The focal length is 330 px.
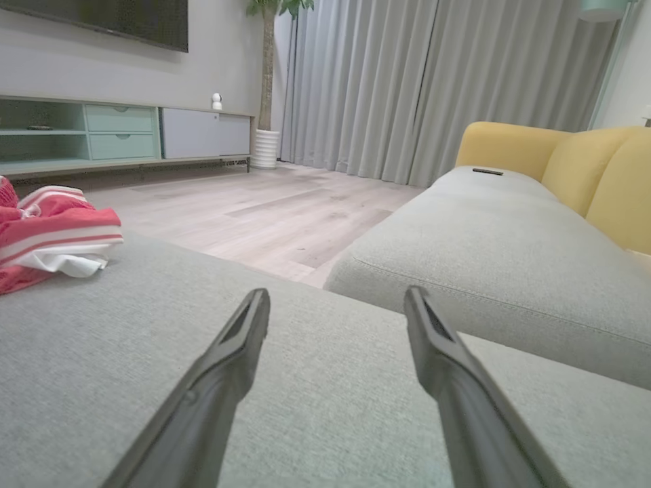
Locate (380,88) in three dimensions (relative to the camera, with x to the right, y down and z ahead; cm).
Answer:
(56.8, -159.0, 354.2)

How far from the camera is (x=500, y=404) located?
6.2 cm

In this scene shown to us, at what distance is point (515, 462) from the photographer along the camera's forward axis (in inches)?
1.99

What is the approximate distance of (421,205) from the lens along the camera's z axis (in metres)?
0.856

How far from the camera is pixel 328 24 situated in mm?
3605

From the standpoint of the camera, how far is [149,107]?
2.125 metres

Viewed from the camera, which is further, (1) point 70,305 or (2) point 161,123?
(2) point 161,123

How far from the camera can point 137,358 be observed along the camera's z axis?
0.195m

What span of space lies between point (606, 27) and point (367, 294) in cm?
363.0

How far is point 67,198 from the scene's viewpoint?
1.071 ft

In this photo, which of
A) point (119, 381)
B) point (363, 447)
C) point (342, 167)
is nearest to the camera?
point (363, 447)

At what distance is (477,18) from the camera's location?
306.8 cm

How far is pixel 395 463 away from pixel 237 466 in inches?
2.79

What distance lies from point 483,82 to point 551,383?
11.775 ft

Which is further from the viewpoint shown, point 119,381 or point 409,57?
point 409,57

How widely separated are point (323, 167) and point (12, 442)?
4.012 meters

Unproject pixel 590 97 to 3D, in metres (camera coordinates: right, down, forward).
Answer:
(2.266, -1.260, 2.846)

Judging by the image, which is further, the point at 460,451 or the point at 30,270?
the point at 30,270

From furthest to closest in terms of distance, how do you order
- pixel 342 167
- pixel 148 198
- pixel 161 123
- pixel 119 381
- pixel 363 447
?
1. pixel 342 167
2. pixel 161 123
3. pixel 148 198
4. pixel 119 381
5. pixel 363 447

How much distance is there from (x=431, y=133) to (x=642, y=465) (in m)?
3.625

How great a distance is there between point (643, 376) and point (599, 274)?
179 millimetres

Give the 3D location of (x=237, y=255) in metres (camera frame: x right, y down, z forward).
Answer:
(-0.349, 0.046, 1.330)

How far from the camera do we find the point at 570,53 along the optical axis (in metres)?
2.840
